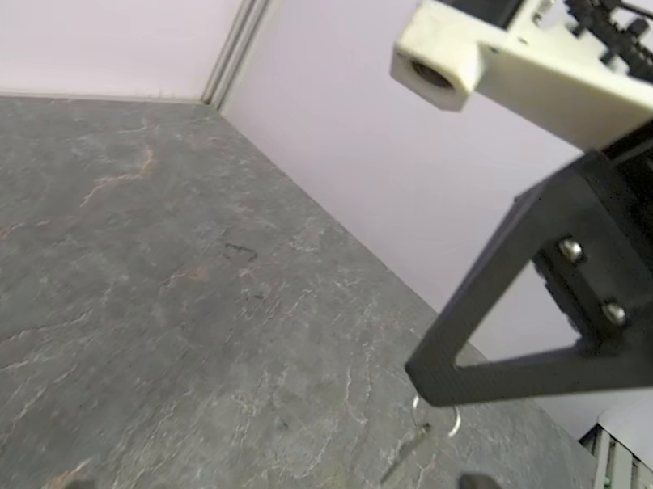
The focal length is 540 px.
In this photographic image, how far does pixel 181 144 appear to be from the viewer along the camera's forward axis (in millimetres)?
717

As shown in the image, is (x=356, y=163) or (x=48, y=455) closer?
(x=48, y=455)

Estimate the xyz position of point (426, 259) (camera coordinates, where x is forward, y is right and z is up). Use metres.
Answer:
(0.791, 0.137, -0.016)

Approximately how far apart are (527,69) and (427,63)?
3.2cm

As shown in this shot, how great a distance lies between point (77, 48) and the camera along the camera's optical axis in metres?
0.657

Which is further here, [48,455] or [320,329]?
[320,329]

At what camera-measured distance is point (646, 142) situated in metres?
0.167

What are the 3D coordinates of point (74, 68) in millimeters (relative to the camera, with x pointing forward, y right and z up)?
(669, -330, 217)

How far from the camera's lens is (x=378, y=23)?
2.551ft

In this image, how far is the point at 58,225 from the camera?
47.2 centimetres

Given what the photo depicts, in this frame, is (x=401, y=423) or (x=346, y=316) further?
(x=346, y=316)

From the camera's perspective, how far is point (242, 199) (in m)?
0.693

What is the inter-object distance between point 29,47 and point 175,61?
247 millimetres

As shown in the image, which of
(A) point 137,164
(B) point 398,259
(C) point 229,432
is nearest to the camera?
(C) point 229,432

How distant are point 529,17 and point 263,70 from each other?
737mm

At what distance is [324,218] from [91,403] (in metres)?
0.464

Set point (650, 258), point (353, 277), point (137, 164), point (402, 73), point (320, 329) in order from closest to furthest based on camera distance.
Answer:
point (650, 258)
point (402, 73)
point (320, 329)
point (137, 164)
point (353, 277)

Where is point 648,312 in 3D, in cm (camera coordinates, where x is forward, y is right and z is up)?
(16.9, 9.1, -1.7)

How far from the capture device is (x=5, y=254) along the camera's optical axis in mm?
416

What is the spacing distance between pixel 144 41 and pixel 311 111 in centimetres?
26.8

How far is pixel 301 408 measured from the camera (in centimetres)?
47.4

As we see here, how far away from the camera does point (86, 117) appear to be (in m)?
0.637

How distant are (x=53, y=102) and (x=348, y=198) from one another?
43.0 cm
